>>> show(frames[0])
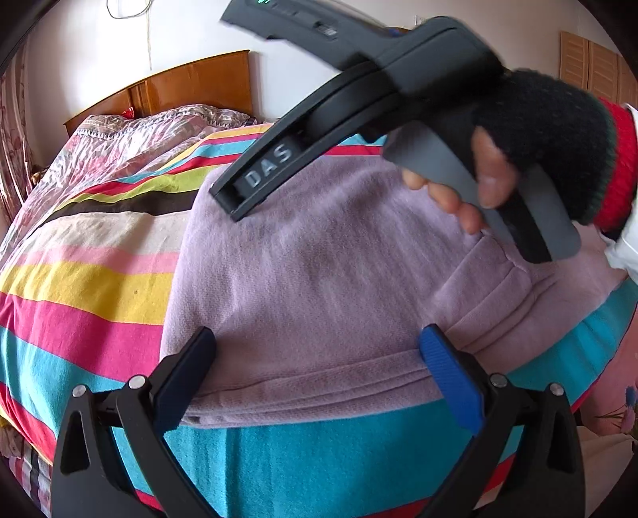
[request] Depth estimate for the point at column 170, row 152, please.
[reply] 78.1 centimeters
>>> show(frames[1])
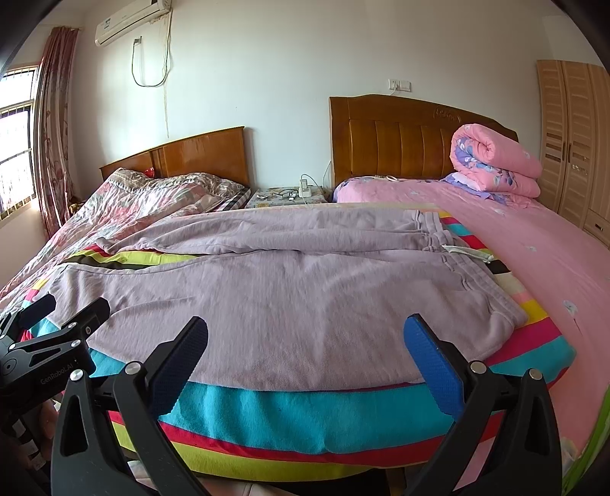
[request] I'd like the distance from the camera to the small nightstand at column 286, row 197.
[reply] 148.2 centimeters
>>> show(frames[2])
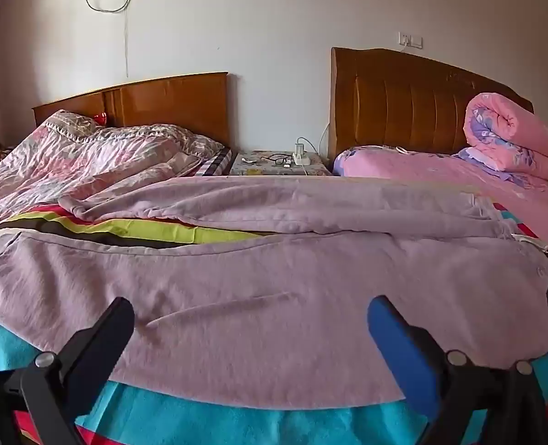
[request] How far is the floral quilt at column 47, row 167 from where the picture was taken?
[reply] 119.1 centimeters
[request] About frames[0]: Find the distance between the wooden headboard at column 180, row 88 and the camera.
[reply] 105.7 centimeters
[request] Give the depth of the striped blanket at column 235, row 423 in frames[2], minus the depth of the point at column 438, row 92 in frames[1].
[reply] -114.7 centimeters
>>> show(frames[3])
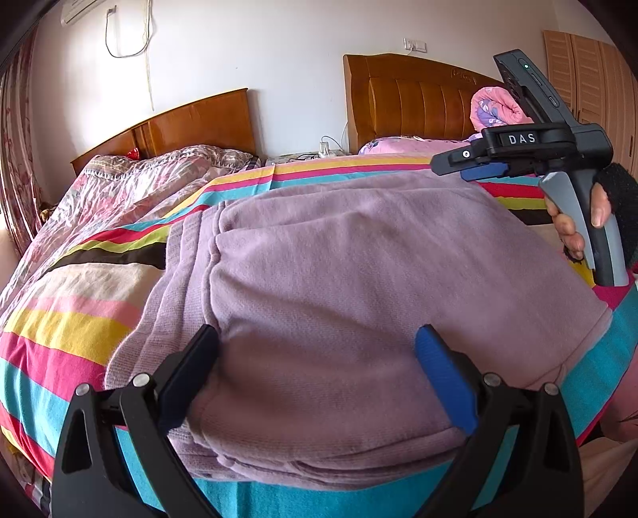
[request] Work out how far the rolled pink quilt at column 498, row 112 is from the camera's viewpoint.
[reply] 100.1 centimeters
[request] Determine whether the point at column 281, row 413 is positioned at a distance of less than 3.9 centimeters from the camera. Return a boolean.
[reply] false
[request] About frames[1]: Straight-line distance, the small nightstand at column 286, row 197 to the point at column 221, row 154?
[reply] 63.6 centimeters
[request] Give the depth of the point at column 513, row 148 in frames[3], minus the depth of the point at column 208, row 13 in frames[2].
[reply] -119.5 centimeters
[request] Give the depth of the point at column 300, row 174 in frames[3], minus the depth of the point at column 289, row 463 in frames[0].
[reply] 34.8 centimeters
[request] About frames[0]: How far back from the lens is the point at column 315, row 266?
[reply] 13.5 centimeters
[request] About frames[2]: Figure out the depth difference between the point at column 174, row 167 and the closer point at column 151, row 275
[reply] 92.4 centimeters
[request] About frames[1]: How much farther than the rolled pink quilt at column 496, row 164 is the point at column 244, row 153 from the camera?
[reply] 59.0 centimeters
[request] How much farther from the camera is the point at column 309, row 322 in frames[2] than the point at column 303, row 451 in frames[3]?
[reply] 18.9 centimeters
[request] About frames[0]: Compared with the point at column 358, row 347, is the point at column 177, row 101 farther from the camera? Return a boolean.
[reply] true
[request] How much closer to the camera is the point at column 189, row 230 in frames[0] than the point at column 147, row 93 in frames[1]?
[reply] 113.2 centimeters
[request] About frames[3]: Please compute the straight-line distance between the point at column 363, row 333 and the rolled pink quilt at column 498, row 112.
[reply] 170.9 centimeters
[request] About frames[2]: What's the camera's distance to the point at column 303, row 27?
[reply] 138.0 centimeters
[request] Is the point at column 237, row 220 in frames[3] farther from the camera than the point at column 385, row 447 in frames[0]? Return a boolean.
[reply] true
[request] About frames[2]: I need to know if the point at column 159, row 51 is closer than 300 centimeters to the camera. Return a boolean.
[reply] true
